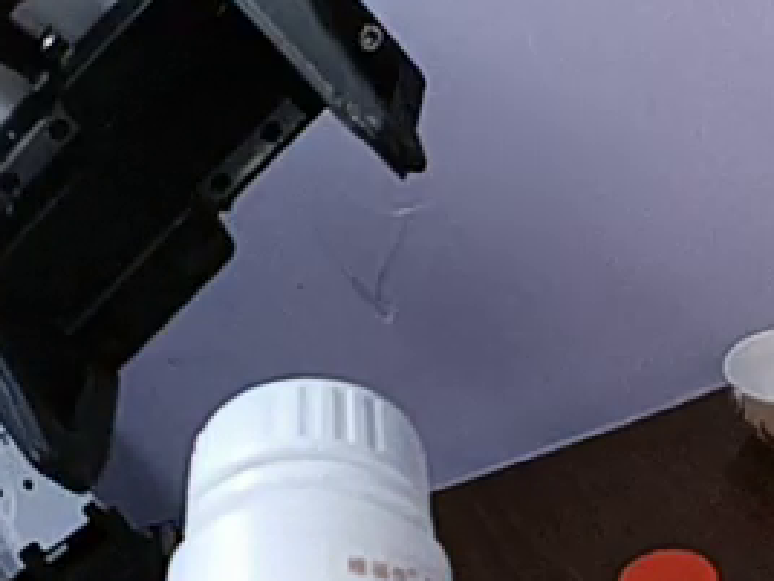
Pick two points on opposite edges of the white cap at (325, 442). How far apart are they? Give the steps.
Real size ≈ 2.6 cm
Edges: (194, 444), (416, 441)
Size in the image = √((416 - 194)² + (444 - 441)²) = 222 px
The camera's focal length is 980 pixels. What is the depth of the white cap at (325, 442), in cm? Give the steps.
Depth = focal length × real size / size in the image = 980 × 2.6 / 222 = 11.5 cm
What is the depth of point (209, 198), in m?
0.27
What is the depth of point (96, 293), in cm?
26.6
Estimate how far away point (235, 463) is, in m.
0.10
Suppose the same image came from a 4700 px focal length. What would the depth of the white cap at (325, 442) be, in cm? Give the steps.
Depth = focal length × real size / size in the image = 4700 × 2.6 / 222 = 55.0 cm
